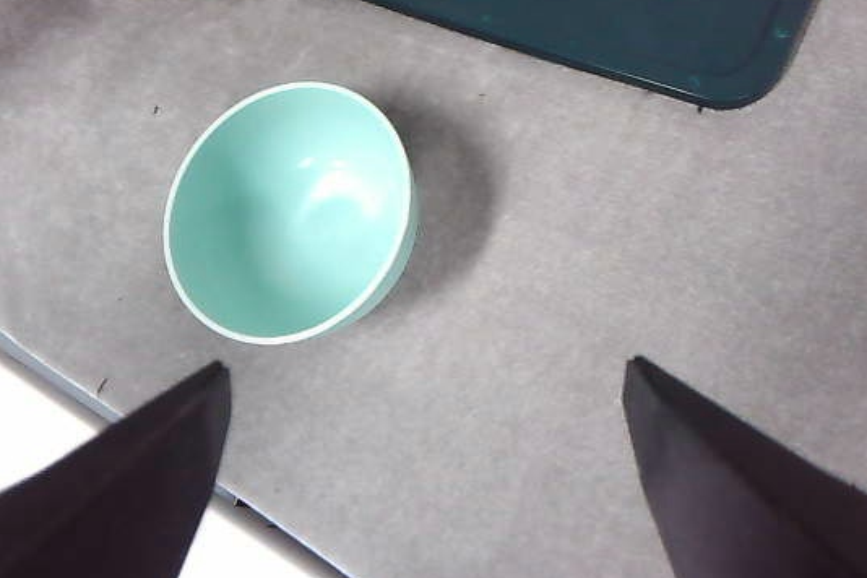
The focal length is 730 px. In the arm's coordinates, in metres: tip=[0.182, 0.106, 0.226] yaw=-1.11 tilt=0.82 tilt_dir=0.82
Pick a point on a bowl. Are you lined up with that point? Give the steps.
Bowl: pixel (293, 210)
Going straight down, the gripper lands at: (600, 456)
Gap right in the image: about -0.142 m
Gap up in the image: about 0.119 m
Image right, in the arm's axes = (cos(yaw), sin(yaw)) = (cos(-1.11), sin(-1.11)) = (0.445, -0.896)
Image up, in the arm's axes = (-sin(yaw), cos(yaw)) = (0.896, 0.445)
Move = gap right * image right + gap up * image up = -0.142 * (0.445, -0.896) + 0.119 * (0.896, 0.445) = (0.043, 0.180) m
Goal = tip + move = (0.182, 0.106) + (0.043, 0.180) = (0.225, 0.286) m
Distance to move = sqrt(0.043^2 + 0.180^2) = 0.185 m
Lined up (within 0.02 m)? 0.185 >= 0.02, so no
